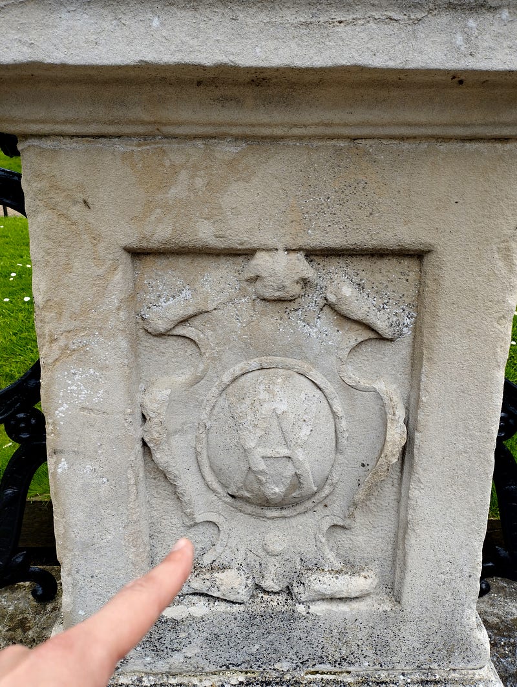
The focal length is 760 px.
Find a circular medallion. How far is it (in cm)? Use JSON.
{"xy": [271, 436], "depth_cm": 72.5}
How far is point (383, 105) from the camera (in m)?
0.626
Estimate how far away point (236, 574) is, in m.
0.793
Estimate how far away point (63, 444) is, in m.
0.736
